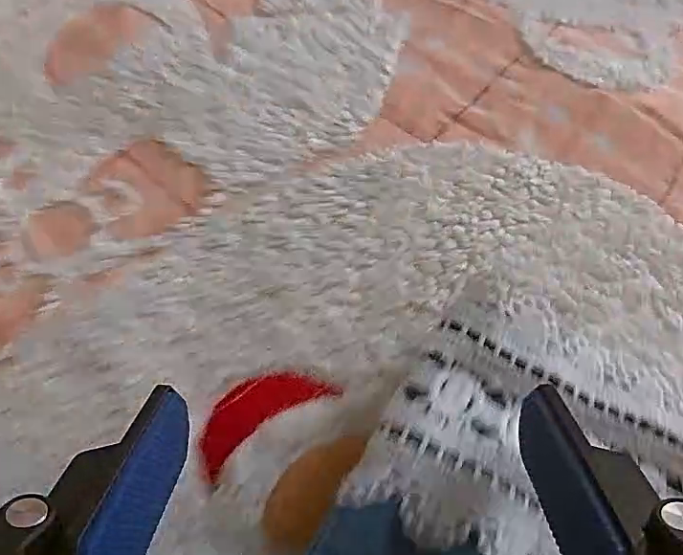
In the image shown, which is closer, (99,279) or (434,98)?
(99,279)

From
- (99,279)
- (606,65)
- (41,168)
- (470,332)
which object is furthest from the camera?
(606,65)

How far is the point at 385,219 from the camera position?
186 millimetres

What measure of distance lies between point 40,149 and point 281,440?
147mm

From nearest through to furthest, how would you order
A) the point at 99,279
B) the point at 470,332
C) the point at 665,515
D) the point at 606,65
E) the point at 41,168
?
the point at 665,515 → the point at 470,332 → the point at 99,279 → the point at 41,168 → the point at 606,65

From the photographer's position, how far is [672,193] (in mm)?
190

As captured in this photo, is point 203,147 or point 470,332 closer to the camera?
point 470,332

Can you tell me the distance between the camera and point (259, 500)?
0.140 metres

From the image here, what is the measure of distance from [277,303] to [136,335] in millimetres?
43

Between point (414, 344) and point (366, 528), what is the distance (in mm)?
59

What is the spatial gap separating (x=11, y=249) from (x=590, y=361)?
19.0cm

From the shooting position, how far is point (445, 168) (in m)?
0.196

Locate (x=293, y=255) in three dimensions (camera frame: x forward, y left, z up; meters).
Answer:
(0.179, 0.015, 0.007)

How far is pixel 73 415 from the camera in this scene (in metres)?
0.151

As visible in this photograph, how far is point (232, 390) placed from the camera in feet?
0.513

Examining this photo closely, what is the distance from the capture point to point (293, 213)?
0.187m

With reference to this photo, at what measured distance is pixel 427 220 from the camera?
0.185m

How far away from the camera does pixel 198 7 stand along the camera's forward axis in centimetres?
24.7

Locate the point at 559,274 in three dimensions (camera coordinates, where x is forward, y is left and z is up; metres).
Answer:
(0.174, -0.068, 0.001)

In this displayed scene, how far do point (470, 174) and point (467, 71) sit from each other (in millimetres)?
56

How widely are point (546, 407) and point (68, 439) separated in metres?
0.124

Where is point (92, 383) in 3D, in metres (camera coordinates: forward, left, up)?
(0.156, 0.071, -0.031)

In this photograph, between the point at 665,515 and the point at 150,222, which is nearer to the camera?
the point at 665,515
